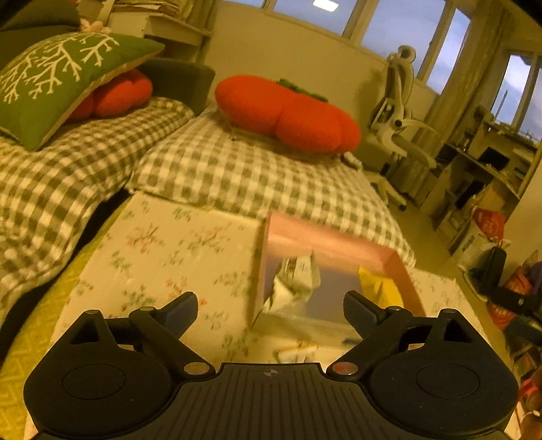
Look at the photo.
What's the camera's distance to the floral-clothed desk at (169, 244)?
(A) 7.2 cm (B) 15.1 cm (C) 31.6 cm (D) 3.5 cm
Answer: C
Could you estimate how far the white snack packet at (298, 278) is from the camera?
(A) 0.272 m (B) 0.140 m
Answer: A
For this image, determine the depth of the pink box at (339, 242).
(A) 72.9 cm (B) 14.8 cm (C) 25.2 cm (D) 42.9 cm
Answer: D
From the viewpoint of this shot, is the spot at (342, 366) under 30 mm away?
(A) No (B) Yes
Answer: A
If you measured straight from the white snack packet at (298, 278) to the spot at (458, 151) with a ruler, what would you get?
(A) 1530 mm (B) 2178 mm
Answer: B
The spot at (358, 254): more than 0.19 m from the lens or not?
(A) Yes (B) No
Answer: A
